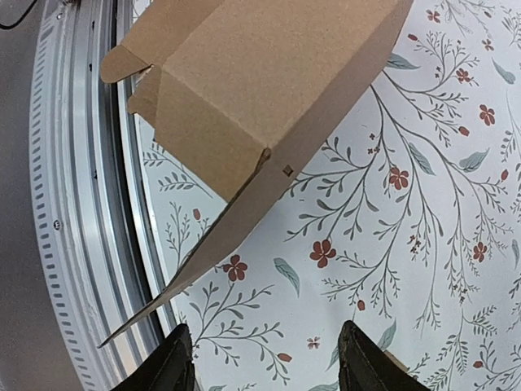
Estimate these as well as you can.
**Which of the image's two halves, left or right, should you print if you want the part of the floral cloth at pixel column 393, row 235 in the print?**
right

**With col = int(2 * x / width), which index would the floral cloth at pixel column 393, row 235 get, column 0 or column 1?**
column 1

